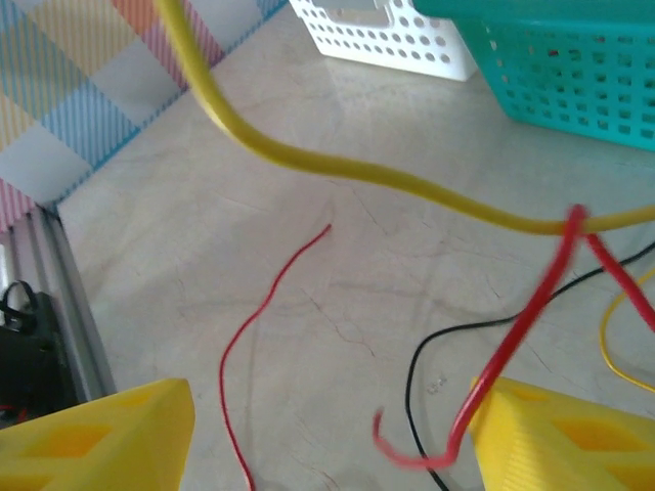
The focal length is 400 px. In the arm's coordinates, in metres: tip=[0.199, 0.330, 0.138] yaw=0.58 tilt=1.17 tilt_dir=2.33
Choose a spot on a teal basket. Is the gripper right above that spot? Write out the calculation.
Teal basket: pixel (567, 67)
Where the gripper would land: (437, 479)
Error right in the picture: about 0.107 m
Error up in the picture: about 0.160 m
Picture right, in the arm's axes = (cos(yaw), sin(yaw)) = (cos(0.58), sin(0.58)) = (0.836, 0.548)
Picture up, in the arm's axes = (-sin(yaw), cos(yaw)) = (-0.548, 0.836)
Move = error right * picture right + error up * picture up = 0.107 * (0.836, 0.548) + 0.160 * (-0.548, 0.836) = (0.002, 0.192) m
New position = tip + move = (0.199, 0.330) + (0.002, 0.192) = (0.201, 0.522) m
Length of the move = sqrt(0.002^2 + 0.192^2) = 0.192 m
Lined up (within 0.02 m)? 0.192 >= 0.02, so no
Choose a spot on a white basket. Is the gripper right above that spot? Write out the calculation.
White basket: pixel (392, 36)
Where the gripper would land: (437, 479)
Error right in the picture: about 0.030 m, ignoring height (the point only appears left of the landing spot because of the viewpoint)
Error up in the picture: about 0.310 m
Picture right, in the arm's axes = (cos(yaw), sin(yaw)) = (cos(0.58), sin(0.58)) = (0.836, 0.548)
Picture up, in the arm's axes = (-sin(yaw), cos(yaw)) = (-0.548, 0.836)
Move = error right * picture right + error up * picture up = 0.030 * (0.836, 0.548) + 0.310 * (-0.548, 0.836) = (-0.145, 0.276) m
New position = tip + move = (0.199, 0.330) + (-0.145, 0.276) = (0.054, 0.606) m
Length of the move = sqrt((-0.145)^2 + 0.276^2) = 0.312 m
Lined up (within 0.02 m)? 0.312 >= 0.02, so no
